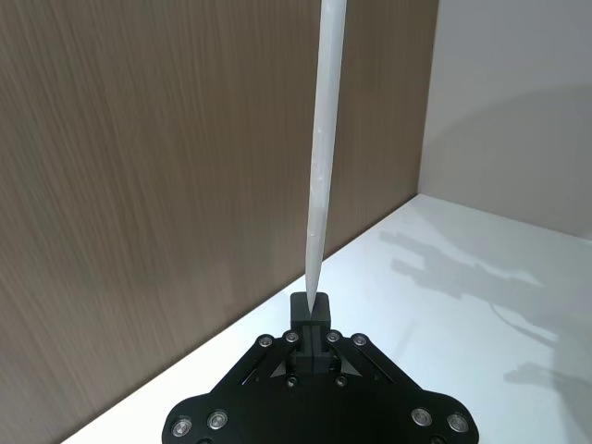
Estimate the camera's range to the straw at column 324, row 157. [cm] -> 14.6 cm
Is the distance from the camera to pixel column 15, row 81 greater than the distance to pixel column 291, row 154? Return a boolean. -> false
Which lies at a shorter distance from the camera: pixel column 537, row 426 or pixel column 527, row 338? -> pixel column 537, row 426
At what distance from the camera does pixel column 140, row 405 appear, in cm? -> 37.7 cm
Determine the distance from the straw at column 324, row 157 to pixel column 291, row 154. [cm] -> 31.9 cm
